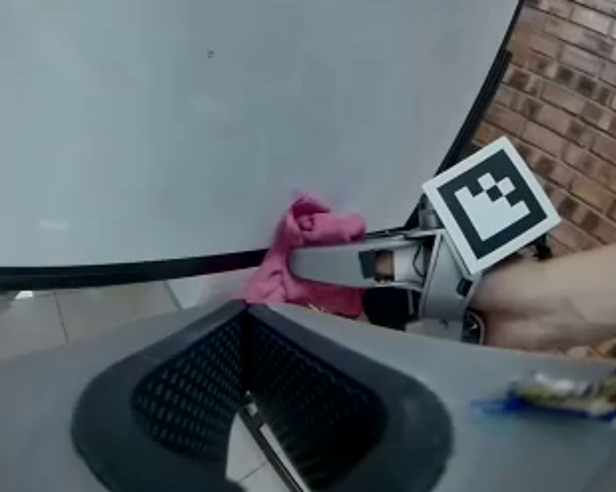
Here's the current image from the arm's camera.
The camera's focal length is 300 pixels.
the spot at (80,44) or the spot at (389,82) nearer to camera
spot at (80,44)
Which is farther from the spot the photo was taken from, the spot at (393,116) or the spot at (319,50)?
spot at (393,116)
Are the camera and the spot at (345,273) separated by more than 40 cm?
nope
